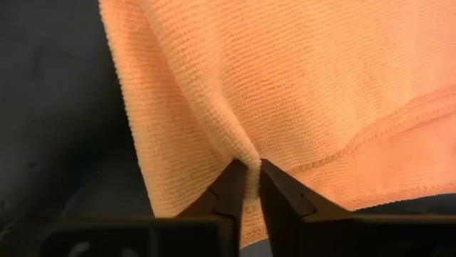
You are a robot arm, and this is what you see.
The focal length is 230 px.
What's the depth to the orange towel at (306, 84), in centimetres? Just the number.
Answer: 10.9
The orange towel sideways from the fingers: how far, in centimetres? Just the number. Count right as positive.
Answer: 2.6
